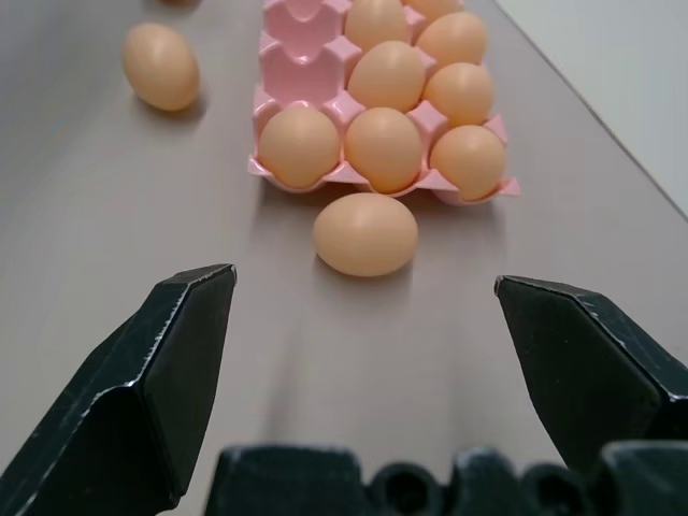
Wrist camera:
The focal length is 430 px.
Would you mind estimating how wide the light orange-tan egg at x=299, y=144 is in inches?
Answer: 1.5
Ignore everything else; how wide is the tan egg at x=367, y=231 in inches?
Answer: 1.8
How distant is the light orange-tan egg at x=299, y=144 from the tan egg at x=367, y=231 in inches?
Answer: 2.0
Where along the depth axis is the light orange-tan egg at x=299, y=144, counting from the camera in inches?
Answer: 7.6
